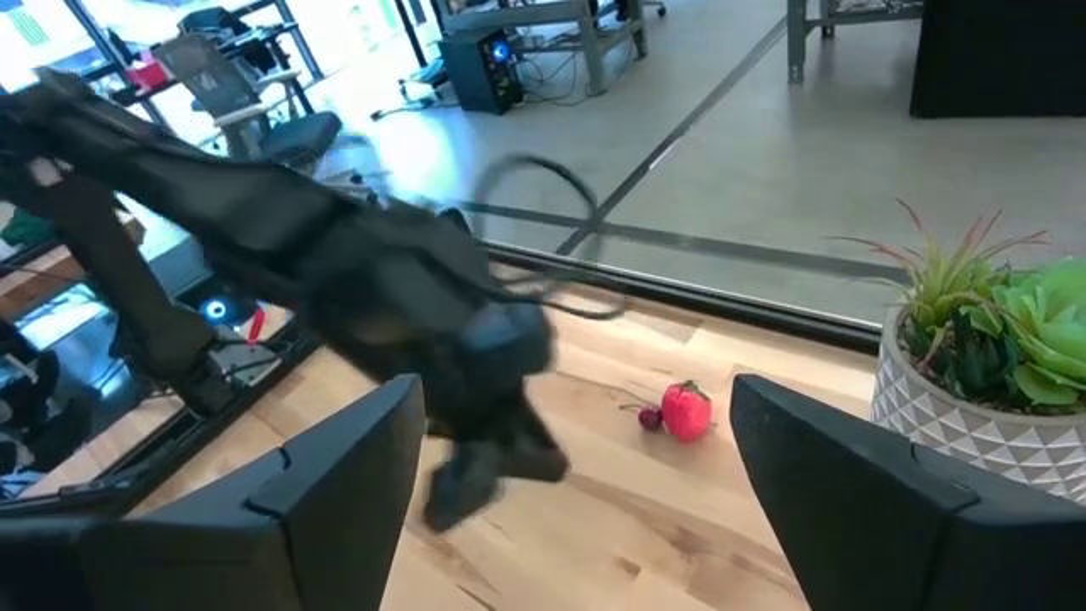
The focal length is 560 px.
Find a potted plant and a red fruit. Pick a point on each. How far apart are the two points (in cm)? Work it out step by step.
Potted plant: pixel (981, 350), depth ≈ 31.1 cm
Red fruit: pixel (684, 406), depth ≈ 47.7 cm
Offset in the image plane ≈ 14.1 cm
Depth offset = 47.7 - 31.1 = 16.6 cm
Distance = sqrt(offset in the image plane^2 + depth offset^2) = sqrt(14.1^2 + 16.6^2) = 21.8 cm
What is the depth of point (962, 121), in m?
2.378
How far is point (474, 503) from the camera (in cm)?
30.4
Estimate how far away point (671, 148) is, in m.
2.887
